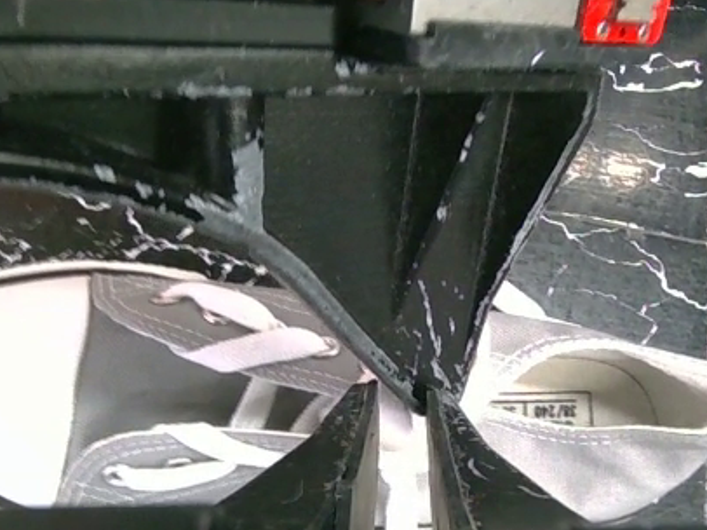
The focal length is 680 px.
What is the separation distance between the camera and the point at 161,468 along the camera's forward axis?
0.632ft

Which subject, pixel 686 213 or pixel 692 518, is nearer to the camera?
pixel 692 518

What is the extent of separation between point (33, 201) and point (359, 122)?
189 mm

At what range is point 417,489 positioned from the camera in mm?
202

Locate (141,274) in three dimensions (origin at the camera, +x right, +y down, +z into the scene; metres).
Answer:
(-0.065, 0.003, 0.218)

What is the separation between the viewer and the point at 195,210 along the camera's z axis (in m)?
0.084

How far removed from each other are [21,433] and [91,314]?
38mm

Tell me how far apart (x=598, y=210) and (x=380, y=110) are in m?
0.196

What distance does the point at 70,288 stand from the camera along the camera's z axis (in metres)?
0.207

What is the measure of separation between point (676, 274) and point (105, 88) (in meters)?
0.260

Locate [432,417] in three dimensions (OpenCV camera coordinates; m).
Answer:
(0.015, 0.030, 0.130)

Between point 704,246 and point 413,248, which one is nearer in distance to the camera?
point 413,248

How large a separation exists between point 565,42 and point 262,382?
0.449 ft

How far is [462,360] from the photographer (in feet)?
0.479

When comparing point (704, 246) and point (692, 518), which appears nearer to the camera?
point (692, 518)

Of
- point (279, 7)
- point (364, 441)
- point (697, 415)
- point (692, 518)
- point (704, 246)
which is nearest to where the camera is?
point (279, 7)

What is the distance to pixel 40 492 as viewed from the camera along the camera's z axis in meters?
0.196

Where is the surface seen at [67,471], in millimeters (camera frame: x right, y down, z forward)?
(-81, 59, 195)

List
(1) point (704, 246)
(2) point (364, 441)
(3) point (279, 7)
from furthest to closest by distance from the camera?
1. (1) point (704, 246)
2. (2) point (364, 441)
3. (3) point (279, 7)

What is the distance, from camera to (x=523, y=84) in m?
0.096

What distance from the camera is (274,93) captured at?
3.09 inches

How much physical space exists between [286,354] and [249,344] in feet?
0.034

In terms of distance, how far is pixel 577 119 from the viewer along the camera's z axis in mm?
114
